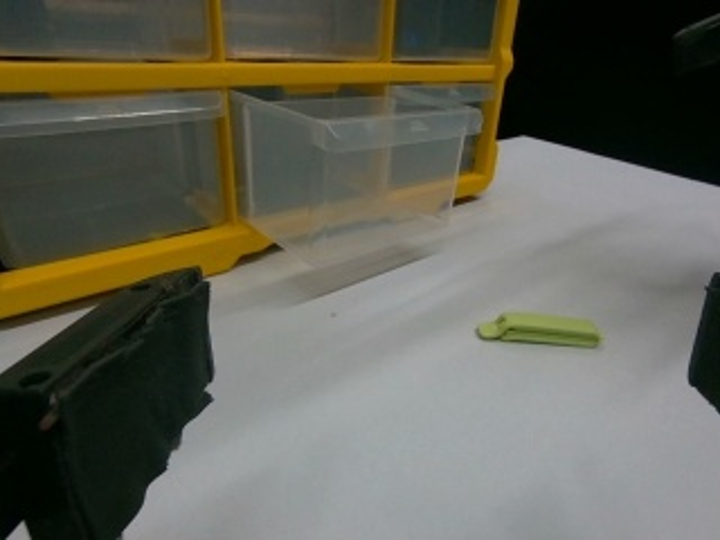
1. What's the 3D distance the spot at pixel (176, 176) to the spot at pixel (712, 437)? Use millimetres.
299 mm
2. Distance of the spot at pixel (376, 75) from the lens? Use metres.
0.336 m
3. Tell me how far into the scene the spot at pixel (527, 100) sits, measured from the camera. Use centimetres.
83.1 cm
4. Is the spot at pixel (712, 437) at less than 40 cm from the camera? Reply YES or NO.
YES
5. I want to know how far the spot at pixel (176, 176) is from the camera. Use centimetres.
28.5 cm
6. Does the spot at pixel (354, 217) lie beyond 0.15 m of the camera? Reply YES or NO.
YES
